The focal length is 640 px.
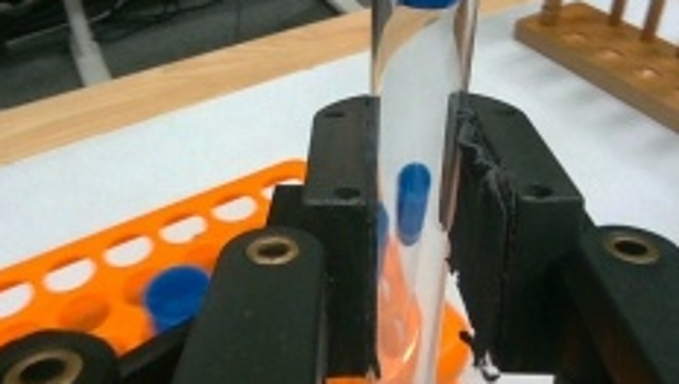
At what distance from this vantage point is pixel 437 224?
0.090m

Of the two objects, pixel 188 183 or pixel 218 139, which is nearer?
pixel 188 183

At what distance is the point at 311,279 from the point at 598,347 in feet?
0.101

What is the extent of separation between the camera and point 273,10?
6.240ft

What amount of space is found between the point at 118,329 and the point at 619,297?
0.193 m

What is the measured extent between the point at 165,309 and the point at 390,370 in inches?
2.46

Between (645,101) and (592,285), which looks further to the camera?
(645,101)

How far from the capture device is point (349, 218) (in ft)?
0.259

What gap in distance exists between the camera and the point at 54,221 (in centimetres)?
33.4

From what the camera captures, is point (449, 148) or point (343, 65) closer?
point (449, 148)

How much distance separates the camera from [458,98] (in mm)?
79

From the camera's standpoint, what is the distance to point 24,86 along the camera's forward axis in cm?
162.6

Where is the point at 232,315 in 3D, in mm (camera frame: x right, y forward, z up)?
(-10, 63, -12)

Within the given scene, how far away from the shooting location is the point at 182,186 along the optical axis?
35.3cm

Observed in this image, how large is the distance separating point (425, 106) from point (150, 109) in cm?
39.8

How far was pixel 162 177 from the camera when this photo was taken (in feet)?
1.178

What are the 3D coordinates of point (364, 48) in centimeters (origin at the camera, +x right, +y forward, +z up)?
(2.1, 50.5, 11.7)

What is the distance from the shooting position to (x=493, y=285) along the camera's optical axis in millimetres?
81

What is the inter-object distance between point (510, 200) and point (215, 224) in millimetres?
197

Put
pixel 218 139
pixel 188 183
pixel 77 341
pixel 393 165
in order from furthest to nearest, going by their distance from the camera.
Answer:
pixel 218 139 > pixel 188 183 > pixel 393 165 > pixel 77 341

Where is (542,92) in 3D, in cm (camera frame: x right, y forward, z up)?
(13.5, 41.4, 6.7)

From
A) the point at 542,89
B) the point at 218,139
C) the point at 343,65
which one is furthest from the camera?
the point at 343,65
